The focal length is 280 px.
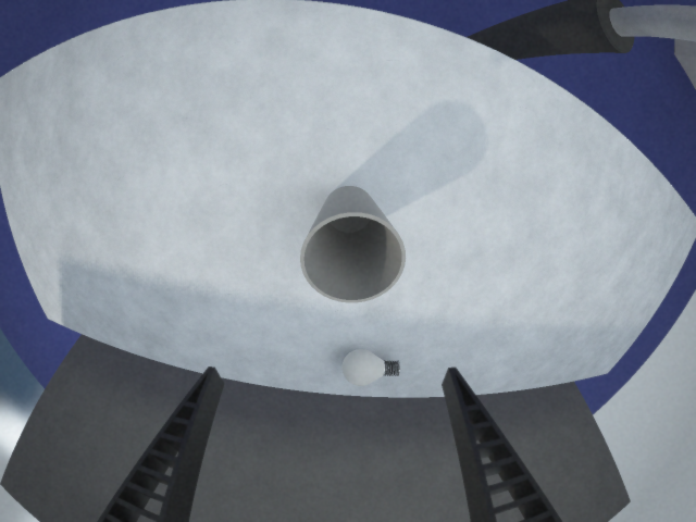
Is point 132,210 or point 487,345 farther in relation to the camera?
point 487,345

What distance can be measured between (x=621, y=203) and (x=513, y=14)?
2.681 ft

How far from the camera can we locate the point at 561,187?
28.2cm

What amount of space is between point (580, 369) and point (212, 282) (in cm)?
89.1

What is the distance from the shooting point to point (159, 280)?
1.122ft

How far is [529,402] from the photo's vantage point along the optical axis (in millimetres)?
667

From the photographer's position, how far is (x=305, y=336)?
401 mm

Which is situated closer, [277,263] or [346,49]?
[346,49]

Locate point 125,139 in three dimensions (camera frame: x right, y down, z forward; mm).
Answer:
(-267, -146, 235)

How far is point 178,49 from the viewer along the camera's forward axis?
0.192 meters

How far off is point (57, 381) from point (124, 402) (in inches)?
9.97

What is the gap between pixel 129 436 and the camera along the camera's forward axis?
1.288 feet

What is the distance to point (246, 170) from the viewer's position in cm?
27.1

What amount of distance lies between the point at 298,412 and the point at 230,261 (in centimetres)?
43.6

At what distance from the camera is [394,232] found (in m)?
0.196

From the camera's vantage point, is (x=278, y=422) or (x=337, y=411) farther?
(x=337, y=411)

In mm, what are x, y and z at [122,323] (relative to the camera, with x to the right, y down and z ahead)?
(-426, 118, 393)
